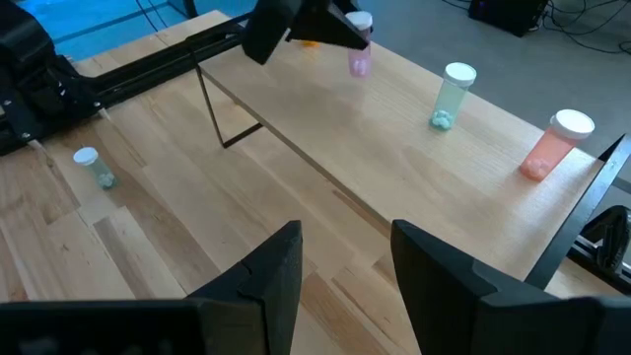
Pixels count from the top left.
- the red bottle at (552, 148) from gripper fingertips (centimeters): 23.7
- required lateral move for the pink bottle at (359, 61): right
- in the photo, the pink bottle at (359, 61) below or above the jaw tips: above
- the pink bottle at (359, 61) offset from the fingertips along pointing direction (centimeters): 27.6
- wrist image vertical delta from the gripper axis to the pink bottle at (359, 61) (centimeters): up: 5.1
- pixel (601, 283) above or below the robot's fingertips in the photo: below
